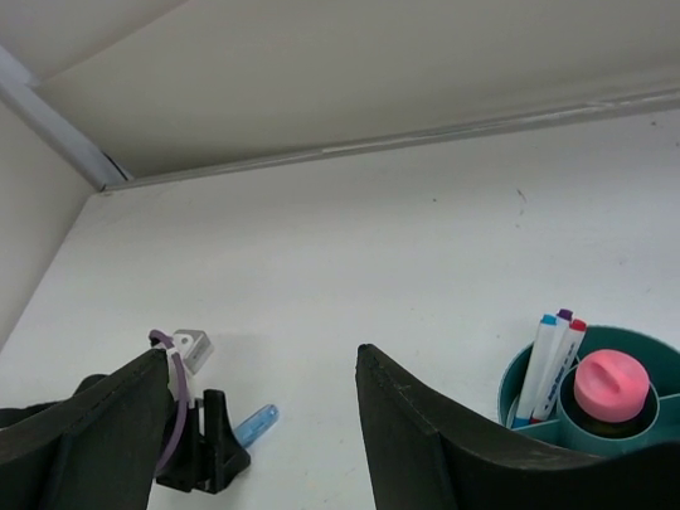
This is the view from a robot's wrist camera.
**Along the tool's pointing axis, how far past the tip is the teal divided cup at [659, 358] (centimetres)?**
12.5

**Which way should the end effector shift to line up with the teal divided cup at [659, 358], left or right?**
right

